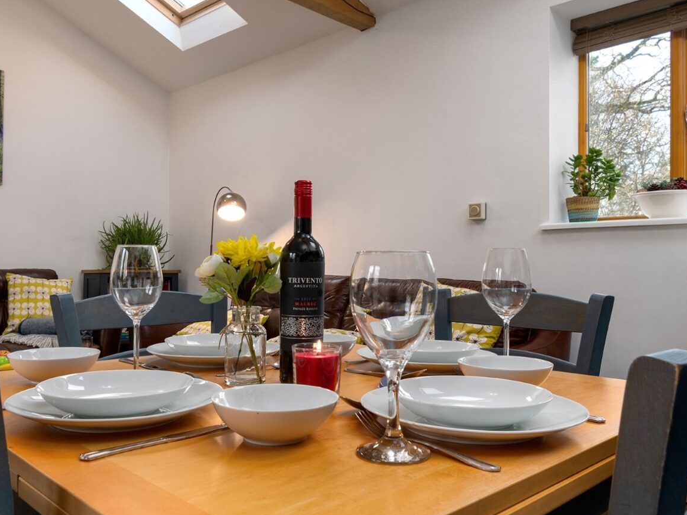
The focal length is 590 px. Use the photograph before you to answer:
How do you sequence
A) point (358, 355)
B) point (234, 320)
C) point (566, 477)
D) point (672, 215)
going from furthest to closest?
point (672, 215) → point (358, 355) → point (234, 320) → point (566, 477)

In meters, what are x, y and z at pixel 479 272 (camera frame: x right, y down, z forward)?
(0.72, 0.08, 3.21)

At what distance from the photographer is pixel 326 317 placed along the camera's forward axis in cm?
343

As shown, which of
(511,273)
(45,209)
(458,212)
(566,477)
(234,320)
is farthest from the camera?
(45,209)

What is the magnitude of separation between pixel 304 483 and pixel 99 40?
5169mm

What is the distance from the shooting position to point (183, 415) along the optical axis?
2.35ft

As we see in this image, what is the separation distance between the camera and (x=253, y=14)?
3994 millimetres

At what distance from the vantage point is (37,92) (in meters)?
4.47

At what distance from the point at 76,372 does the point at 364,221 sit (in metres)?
2.90

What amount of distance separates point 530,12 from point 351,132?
1292 mm

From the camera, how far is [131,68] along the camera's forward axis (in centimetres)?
507

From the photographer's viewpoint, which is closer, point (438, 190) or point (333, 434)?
point (333, 434)

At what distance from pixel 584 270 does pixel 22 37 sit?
14.0 ft

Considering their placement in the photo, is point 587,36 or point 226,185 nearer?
point 587,36

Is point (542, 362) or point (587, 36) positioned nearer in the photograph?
point (542, 362)

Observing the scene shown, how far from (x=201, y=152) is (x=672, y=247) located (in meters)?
3.62

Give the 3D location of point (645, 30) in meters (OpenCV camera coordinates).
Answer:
(1.45, -1.09, 2.93)

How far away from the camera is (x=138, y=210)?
5.04 meters

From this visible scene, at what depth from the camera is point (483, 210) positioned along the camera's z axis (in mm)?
3189

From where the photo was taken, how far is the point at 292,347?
2.83 ft

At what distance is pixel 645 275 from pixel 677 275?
0.41ft

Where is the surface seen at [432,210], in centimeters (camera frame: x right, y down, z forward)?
(51, -27, 345)

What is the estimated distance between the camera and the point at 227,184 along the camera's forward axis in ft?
15.4
